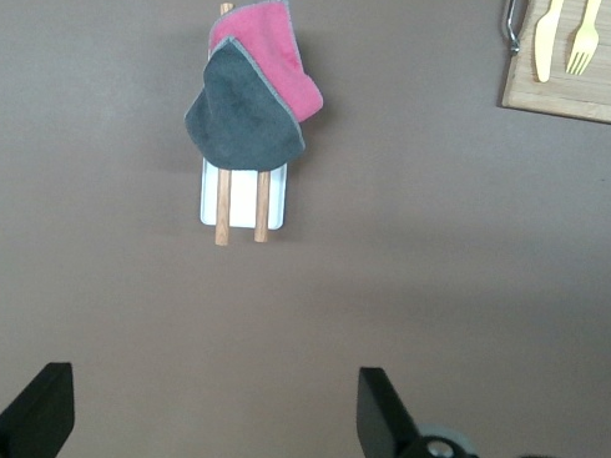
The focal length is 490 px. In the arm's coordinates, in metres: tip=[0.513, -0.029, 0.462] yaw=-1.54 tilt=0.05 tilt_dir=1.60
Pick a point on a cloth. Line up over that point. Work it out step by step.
Cloth: at (241, 125)
Spot straight below the gripper: (254, 235)
Error right in the picture ≈ -0.009 m
Error up in the picture ≈ 0.117 m
Picture right, in the arm's axes = (cos(yaw), sin(yaw)) = (cos(-1.54), sin(-1.54)) = (0.031, -1.000)
Picture up, in the arm's axes = (-sin(yaw), cos(yaw)) = (1.000, 0.031)
Move = error right × picture right + error up × picture up = -0.009 × (0.031, -1.000) + 0.117 × (1.000, 0.031) = (0.117, 0.013) m
Goal = tip + move = (0.513, -0.029) + (0.117, 0.013) = (0.630, -0.016) m
Distance to move = √(0.117² + 0.013²) = 0.118 m
Already lined up (within 0.02 m)? 0.118 ≥ 0.02, so no
